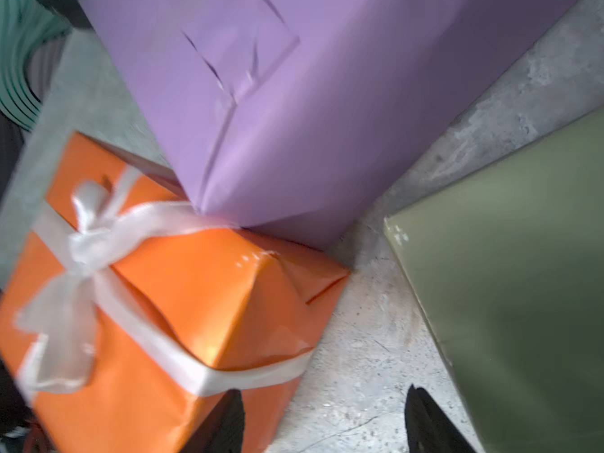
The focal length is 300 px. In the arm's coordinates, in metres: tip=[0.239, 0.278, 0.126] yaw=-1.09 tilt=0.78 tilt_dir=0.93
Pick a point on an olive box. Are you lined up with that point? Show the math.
Olive box: pixel (579, 269)
Going straight down, the gripper lands at: (389, 354)
Offset right in the picture ~ 0.090 m
Offset up in the picture ~ 0.043 m
Picture right, in the arm's axes = (cos(yaw), sin(yaw)) = (cos(-1.09), sin(-1.09)) = (0.462, -0.887)
Picture up, in the arm's axes = (-sin(yaw), cos(yaw)) = (0.887, 0.462)
Move = offset right * picture right + offset up * picture up = 0.090 * (0.462, -0.887) + 0.043 * (0.887, 0.462) = (0.080, -0.060) m
Target = tip + move = (0.239, 0.278) + (0.080, -0.060) = (0.319, 0.218) m
Distance to move = sqrt(0.080**2 + (-0.060)**2) = 0.100 m
Lined up (within 0.02 m)? 0.100 >= 0.02, so no
